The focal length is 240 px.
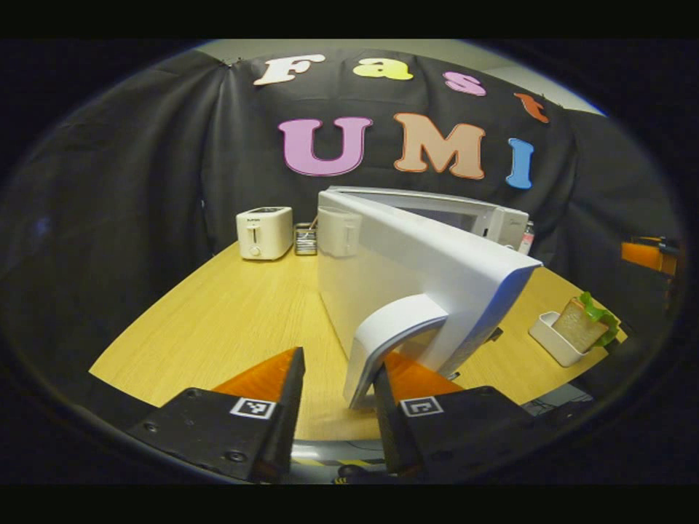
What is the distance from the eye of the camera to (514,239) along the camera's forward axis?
385mm

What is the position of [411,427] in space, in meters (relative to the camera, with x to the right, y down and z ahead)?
(0.022, 0.062, 0.057)

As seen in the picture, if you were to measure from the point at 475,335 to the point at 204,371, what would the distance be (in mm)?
306

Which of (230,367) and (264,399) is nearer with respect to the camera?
(264,399)

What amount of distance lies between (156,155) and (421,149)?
2.817 feet

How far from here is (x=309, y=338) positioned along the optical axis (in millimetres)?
324

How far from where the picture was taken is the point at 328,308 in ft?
1.22

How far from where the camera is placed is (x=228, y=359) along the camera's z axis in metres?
0.26

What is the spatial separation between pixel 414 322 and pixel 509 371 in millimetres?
290

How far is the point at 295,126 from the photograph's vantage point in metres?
0.63

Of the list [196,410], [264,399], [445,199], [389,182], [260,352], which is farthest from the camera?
[389,182]

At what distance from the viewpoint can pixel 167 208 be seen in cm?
55.6

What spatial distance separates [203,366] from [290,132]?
2.516ft

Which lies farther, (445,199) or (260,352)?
(445,199)

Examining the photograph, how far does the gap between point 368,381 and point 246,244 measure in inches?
22.47

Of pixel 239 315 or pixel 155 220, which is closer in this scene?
pixel 239 315

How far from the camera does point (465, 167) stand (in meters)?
0.70

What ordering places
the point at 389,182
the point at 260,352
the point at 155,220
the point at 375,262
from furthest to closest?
the point at 389,182 > the point at 155,220 > the point at 260,352 > the point at 375,262

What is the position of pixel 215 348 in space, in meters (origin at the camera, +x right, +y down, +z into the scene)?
(-0.192, 0.142, 0.272)

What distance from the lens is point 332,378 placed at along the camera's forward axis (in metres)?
0.25

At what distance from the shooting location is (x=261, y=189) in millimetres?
729

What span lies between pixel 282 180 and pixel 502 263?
76.7cm

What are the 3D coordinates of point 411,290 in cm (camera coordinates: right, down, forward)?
(3.8, 1.9, 13.9)
